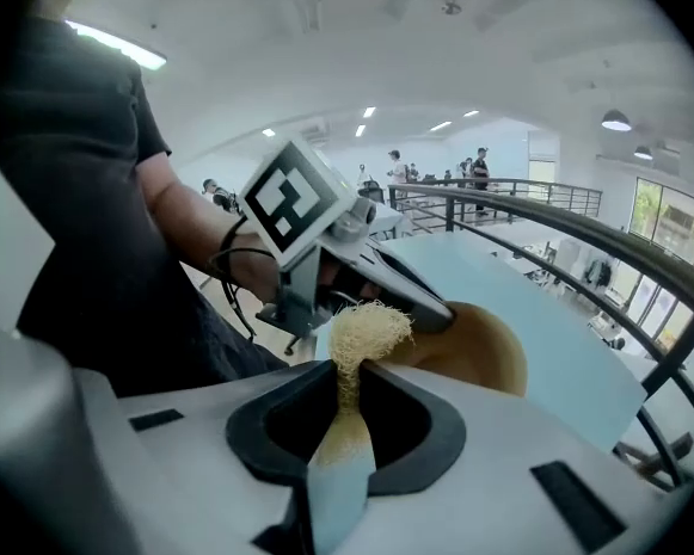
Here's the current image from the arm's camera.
Q1. I need to know: is the surface at column 265, row 173 over 4 cm from the camera? Format: JSON
A1. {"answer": true}

Q2. Please compare the surface at column 456, row 359 and the surface at column 309, row 153 and say which is nearer to the camera. Format: JSON
A2. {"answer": "surface at column 309, row 153"}

Q3. distance from camera to the surface at column 484, row 362, in cm? Format: JSON
A3. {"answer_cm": 10}

Q4. how far between the surface at column 425, row 254 and the surface at column 265, row 173
Give it in cm. Format: JSON
A4. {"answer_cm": 89}

Q5. Please report the distance between the lens and the surface at column 266, row 174. Give it in cm. Format: JSON
A5. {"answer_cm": 10}

Q6. Depth to the surface at column 425, row 254, please. Give it in cm. Format: JSON
A6. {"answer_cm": 86}

Q7. Tell me the distance from the viewpoint to the surface at column 367, row 185. Give it in cm. Format: JSON
A7. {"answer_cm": 290}

